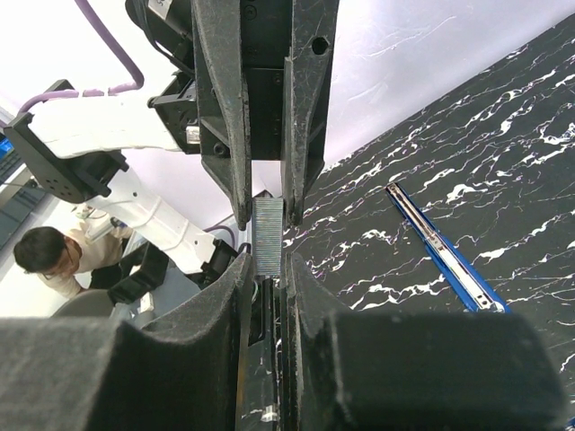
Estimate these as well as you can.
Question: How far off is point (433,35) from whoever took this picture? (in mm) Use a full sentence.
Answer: Point (433,35) appears at a camera distance of 667 mm.

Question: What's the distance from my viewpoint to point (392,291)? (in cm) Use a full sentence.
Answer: Point (392,291) has a depth from the camera of 49.9 cm.

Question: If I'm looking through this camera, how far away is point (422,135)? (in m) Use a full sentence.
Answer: In this image, the depth of point (422,135) is roughly 0.669 m.

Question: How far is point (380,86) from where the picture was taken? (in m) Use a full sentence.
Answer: Measured from the camera, point (380,86) is 0.730 m away.

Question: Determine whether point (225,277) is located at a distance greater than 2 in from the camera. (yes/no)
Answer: Yes

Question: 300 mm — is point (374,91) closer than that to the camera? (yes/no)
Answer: No

